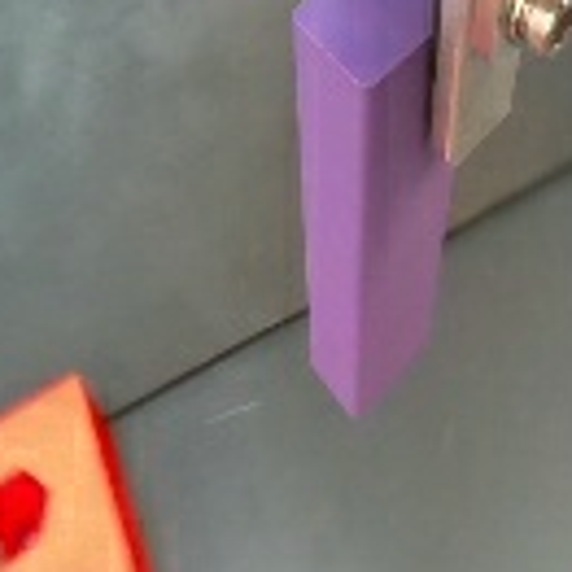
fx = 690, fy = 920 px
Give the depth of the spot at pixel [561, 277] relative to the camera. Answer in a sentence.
I'd say 41.7 centimeters.
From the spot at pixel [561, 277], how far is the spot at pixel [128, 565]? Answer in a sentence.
It's about 27.7 centimeters.
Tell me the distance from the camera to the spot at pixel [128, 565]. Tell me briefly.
32.8 centimeters from the camera.
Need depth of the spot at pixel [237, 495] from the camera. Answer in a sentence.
I'd estimate 38.6 centimeters.
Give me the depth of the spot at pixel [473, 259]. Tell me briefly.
43.0 centimeters from the camera.
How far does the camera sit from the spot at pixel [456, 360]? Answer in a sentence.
It's 40.3 centimeters away.
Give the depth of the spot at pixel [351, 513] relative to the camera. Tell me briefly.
Roughly 37.4 centimeters.
